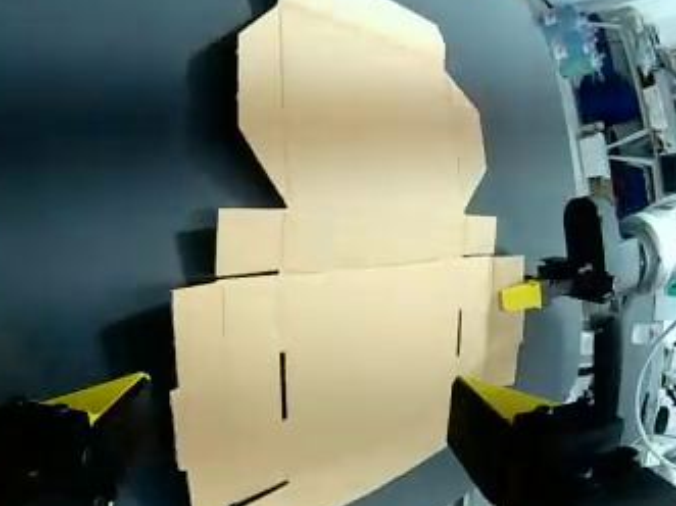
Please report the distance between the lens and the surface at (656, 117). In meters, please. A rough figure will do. Close to 3.23 m.
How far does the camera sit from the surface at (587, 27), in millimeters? It's 2975 mm away.
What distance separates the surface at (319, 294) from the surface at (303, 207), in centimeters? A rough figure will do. 6 cm
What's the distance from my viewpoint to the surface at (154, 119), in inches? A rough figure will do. Estimated at 8 in.
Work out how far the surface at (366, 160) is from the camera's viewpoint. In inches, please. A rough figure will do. Estimated at 12 in.
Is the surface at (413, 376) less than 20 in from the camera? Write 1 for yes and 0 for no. 1
